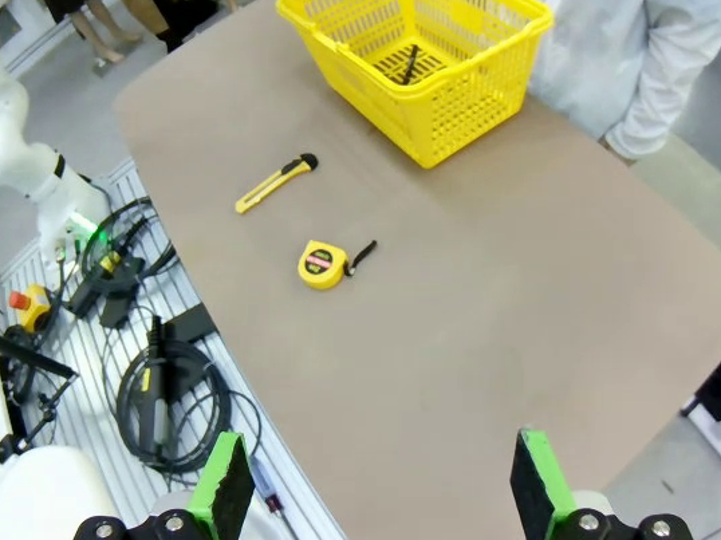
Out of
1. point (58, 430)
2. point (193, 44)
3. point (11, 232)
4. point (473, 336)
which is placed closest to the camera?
point (473, 336)

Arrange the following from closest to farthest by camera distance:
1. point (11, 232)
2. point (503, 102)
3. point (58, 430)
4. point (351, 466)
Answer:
point (351, 466) < point (503, 102) < point (58, 430) < point (11, 232)

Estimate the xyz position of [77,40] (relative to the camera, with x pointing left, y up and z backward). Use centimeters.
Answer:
(246.9, 201.5, -340.6)

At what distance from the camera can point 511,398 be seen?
1.689 feet

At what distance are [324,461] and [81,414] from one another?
56.6 cm

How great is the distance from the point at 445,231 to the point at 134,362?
0.58 metres

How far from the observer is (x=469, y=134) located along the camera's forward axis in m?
0.66

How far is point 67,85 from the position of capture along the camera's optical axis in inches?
118.51

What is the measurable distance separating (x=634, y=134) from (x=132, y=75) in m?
2.98

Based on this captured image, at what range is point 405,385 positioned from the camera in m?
0.55

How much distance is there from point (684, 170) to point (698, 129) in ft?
0.92

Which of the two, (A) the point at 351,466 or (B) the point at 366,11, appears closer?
(A) the point at 351,466

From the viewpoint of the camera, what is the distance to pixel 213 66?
947mm

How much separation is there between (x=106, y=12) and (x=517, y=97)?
10.686ft

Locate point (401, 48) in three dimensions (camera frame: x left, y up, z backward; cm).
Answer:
(-7.1, 40.1, -81.9)

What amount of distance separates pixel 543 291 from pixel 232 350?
0.40 meters

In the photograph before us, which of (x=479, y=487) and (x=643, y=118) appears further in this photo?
(x=643, y=118)

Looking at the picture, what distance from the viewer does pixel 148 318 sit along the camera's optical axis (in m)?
0.86

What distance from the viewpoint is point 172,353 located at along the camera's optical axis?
78.7 centimetres

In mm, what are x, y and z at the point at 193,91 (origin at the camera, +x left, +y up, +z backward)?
(343, 368, -917)

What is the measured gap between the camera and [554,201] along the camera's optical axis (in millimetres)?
617

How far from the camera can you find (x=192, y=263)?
2.315ft

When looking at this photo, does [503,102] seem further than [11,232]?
No
